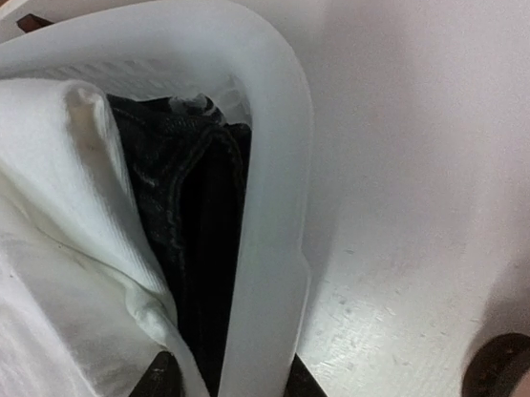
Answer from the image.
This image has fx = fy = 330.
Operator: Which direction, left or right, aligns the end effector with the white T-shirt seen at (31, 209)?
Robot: left
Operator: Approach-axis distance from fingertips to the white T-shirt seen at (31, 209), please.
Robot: 3.9 cm
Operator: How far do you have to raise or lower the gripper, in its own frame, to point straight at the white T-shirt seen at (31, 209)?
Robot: 3.4 cm up
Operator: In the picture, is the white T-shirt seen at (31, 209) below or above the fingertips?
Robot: above
